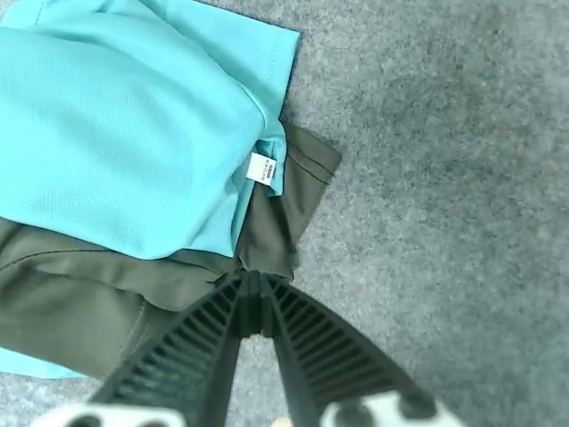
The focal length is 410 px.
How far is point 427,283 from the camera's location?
0.225 metres

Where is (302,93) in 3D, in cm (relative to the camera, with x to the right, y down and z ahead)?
(0.9, -6.4, 21.8)

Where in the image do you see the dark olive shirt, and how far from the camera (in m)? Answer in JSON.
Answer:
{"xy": [76, 303], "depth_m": 0.188}

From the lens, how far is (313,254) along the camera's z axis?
226mm

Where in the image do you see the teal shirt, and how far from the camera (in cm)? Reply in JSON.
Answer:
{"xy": [113, 131], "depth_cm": 17.5}

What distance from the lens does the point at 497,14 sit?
208mm

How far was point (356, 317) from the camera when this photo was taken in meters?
0.228

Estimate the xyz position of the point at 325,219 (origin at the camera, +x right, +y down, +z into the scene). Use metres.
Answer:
(0.023, 0.003, 0.224)

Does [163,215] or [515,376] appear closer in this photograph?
[163,215]

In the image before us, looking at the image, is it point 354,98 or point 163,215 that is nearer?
point 163,215

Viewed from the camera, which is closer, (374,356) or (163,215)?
(374,356)

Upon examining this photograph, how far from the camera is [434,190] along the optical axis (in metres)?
0.220

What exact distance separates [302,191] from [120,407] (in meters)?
0.152

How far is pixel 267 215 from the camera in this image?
0.211 m

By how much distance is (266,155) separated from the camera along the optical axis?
0.202m

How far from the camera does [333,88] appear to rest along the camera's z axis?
0.710ft

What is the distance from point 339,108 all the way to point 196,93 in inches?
2.94

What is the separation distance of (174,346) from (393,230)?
155mm

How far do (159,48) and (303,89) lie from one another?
0.073 meters
